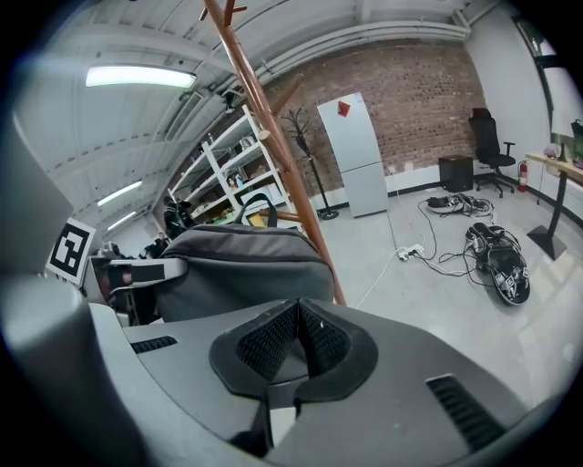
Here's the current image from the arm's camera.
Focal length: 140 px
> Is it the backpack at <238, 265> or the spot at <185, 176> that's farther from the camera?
The spot at <185, 176>
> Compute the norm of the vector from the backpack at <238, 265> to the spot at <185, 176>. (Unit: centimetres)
313.3cm
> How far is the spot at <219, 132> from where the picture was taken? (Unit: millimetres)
2122mm
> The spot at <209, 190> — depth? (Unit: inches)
112.2in
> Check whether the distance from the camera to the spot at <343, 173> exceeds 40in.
Yep
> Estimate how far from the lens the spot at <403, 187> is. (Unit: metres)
1.834m
